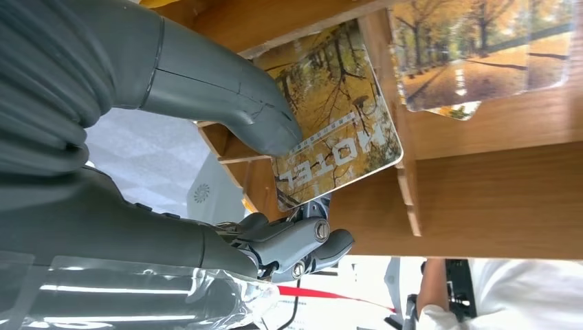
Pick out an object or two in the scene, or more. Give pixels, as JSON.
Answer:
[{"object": "hotel key card", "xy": [337, 117]}]

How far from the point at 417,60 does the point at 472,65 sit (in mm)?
23

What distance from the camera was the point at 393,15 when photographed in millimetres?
126

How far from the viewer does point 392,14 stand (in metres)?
0.12

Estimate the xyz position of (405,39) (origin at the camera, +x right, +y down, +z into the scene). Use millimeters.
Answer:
(52, -58, 133)

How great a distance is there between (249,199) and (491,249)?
13.0cm

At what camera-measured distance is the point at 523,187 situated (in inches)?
5.81

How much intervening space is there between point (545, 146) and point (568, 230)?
0.04 m

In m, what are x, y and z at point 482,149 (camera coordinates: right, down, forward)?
(0.106, -0.011, 0.163)

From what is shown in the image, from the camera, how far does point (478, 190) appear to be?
6.18 inches

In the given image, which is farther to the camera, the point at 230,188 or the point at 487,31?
the point at 230,188

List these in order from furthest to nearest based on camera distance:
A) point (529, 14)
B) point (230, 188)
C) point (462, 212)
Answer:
point (230, 188), point (462, 212), point (529, 14)

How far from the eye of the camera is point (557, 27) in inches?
4.50

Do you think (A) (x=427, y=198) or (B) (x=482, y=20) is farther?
(A) (x=427, y=198)

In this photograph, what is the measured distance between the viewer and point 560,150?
0.15 m

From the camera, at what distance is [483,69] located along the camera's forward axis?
131mm

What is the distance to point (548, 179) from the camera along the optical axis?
144 millimetres
